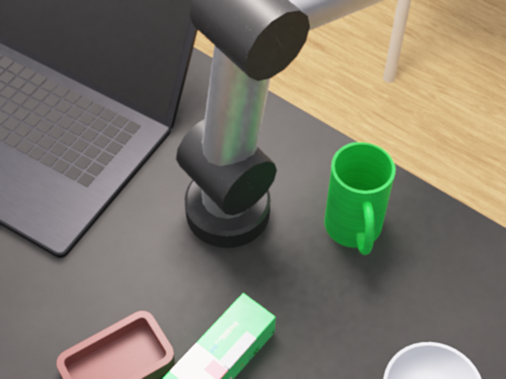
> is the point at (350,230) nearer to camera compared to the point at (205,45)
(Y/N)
Y
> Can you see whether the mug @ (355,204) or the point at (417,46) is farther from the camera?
point at (417,46)
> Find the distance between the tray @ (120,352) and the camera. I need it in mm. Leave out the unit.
937
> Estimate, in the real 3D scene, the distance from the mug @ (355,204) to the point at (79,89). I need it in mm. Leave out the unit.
416
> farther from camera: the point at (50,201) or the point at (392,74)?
point at (392,74)
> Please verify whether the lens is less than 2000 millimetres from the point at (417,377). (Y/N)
Y
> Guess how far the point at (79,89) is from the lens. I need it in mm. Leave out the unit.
1135
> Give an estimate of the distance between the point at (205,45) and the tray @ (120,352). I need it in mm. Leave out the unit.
1316
